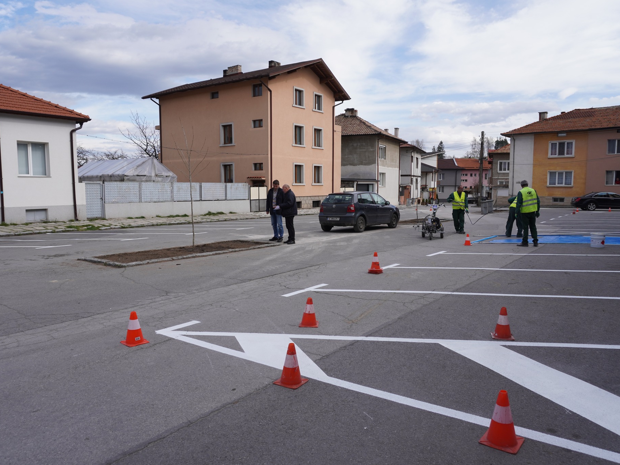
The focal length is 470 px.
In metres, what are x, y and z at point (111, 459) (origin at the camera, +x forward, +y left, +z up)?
(2.96, 1.25, -1.43)

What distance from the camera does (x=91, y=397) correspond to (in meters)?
3.81

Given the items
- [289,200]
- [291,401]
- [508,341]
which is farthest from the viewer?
[289,200]

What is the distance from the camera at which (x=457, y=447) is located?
10.1ft

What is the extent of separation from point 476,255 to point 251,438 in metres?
10.1

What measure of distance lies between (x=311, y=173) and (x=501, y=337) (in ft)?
103

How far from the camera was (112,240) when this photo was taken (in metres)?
14.9

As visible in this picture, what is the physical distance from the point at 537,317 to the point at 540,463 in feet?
12.0

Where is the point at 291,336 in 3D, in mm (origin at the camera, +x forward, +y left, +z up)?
(5376, 209, -1179)

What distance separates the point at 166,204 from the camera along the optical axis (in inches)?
1001

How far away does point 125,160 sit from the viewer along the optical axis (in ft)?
101

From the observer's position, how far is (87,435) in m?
3.23

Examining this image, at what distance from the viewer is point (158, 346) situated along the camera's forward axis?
501 centimetres

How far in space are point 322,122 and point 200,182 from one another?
10645 millimetres

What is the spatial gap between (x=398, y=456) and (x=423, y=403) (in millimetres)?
791

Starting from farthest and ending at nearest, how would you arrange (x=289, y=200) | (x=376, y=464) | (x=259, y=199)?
(x=259, y=199) → (x=289, y=200) → (x=376, y=464)

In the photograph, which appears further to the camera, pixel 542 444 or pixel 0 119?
pixel 0 119

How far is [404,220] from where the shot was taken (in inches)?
940

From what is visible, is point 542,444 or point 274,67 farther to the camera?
point 274,67

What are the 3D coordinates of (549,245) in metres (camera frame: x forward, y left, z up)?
(14.14, -7.11, -0.37)

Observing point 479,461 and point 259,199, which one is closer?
point 479,461

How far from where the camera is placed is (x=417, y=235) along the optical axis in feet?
56.2

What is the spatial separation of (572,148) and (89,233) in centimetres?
4260
